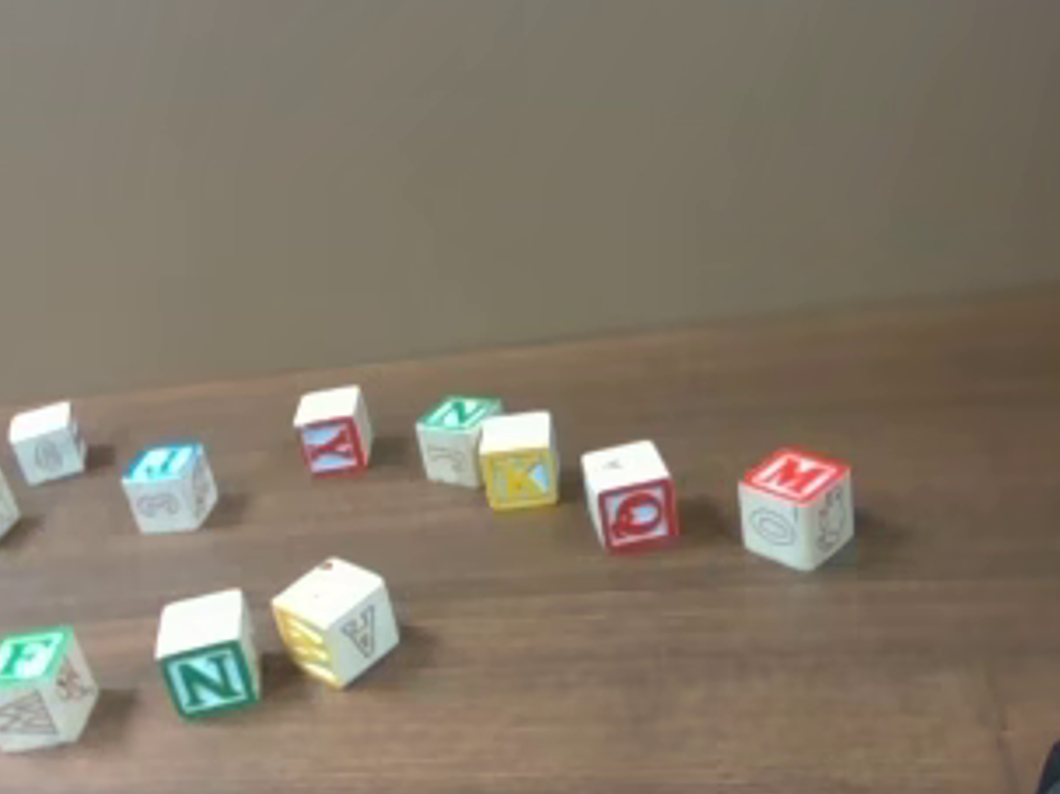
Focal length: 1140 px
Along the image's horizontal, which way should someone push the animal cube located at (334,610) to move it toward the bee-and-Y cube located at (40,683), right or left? left
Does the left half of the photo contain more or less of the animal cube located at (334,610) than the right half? more
